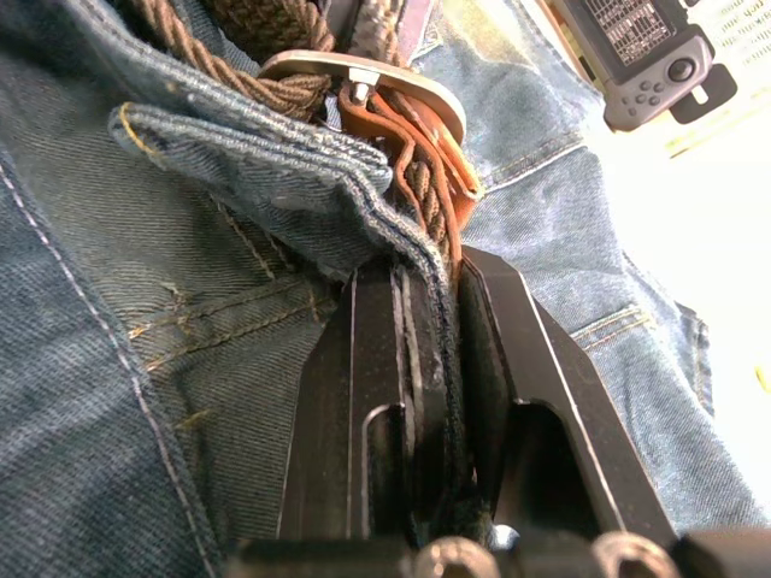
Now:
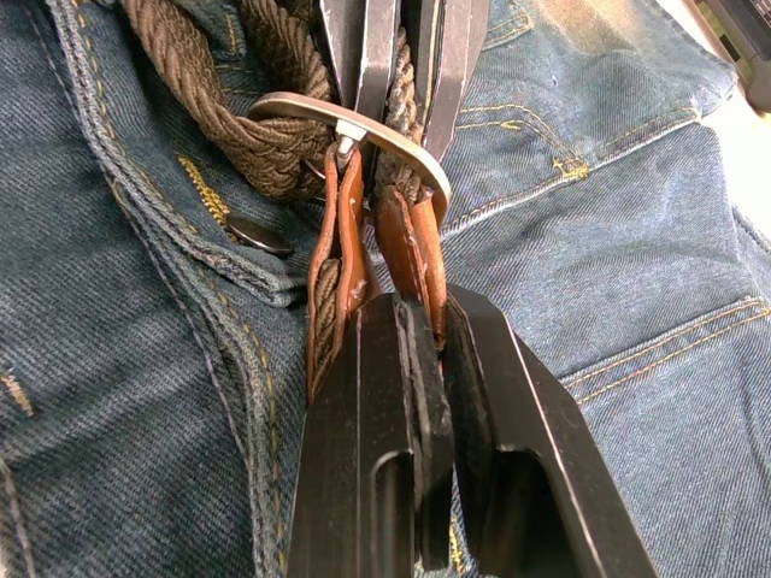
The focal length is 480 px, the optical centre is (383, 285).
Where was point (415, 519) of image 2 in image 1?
on the gripper
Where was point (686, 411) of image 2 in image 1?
hidden
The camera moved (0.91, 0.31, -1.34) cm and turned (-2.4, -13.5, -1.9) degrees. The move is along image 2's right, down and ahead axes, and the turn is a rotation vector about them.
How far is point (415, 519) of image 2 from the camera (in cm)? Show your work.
Same point in image 1: it moves with the camera, so can't triangulate
Estimated depth ≈ 6.0 cm
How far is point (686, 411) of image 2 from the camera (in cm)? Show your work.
Same point in image 1: hidden, so can't triangulate
Estimated depth ≈ 16.9 cm
